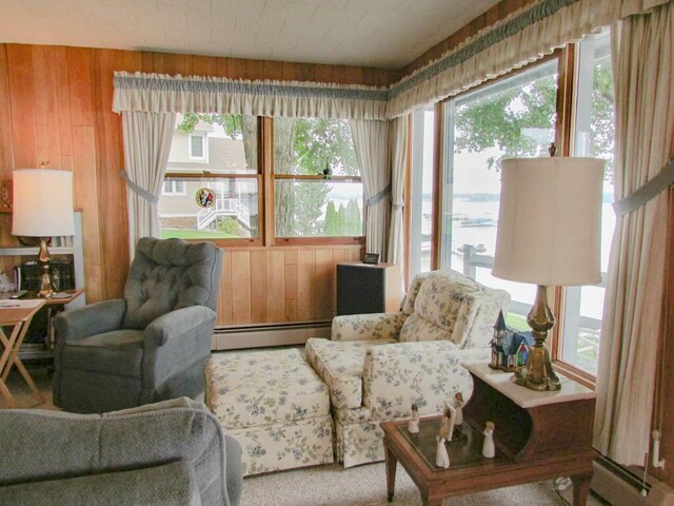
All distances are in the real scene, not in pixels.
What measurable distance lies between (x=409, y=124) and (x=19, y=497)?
381 cm

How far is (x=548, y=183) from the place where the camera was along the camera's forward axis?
4.92 ft

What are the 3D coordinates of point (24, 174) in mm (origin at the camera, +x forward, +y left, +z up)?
(3137, 2137, 537)

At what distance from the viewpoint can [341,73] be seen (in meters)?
4.14

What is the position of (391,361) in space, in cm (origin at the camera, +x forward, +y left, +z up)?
(222, -26, -52)

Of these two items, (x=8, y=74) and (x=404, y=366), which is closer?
(x=404, y=366)

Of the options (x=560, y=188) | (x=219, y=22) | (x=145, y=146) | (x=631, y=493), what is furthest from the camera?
(x=145, y=146)

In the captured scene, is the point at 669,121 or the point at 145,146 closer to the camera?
the point at 669,121

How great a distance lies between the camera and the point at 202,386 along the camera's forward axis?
3.11m

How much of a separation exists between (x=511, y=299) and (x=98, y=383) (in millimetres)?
2530

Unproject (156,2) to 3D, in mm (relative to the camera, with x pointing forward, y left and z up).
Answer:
(2812, 1108, 1535)

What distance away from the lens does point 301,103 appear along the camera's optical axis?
395cm

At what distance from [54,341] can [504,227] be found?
3395 millimetres

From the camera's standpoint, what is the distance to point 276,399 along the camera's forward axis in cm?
221

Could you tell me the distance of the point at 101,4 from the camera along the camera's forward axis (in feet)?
9.30

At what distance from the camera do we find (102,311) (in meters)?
3.10

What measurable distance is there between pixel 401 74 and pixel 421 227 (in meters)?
1.43

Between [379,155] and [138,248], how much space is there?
2.21m

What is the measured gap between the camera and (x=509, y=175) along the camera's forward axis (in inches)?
62.9

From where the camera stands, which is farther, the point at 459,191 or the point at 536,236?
the point at 459,191

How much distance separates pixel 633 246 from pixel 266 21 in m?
2.60

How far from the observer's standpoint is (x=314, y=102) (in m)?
3.98

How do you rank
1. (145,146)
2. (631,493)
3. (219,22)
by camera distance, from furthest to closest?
(145,146), (219,22), (631,493)
